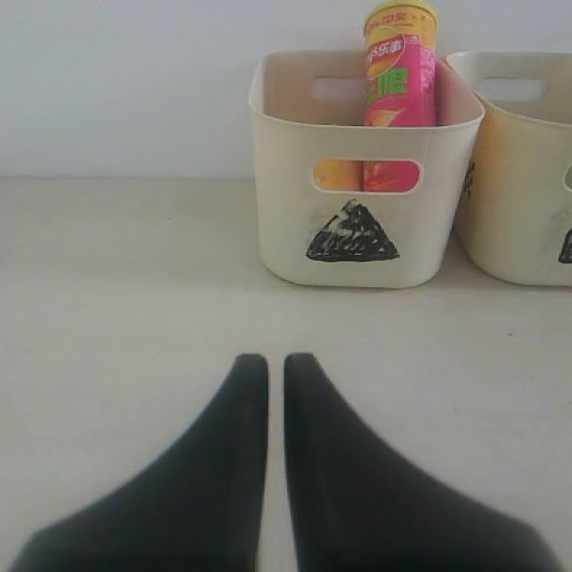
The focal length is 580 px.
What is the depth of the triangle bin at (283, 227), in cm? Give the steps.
Real size ≈ 16.1 cm
Edges: (254, 169), (466, 169)
Apparent size = 466 − 254 = 212 px
Distance = focal length × real size ÷ apparent size = 580 × 16.1 ÷ 212 = 44.0 cm
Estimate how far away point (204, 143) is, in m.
0.689
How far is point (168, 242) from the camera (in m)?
0.575
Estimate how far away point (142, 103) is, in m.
0.661
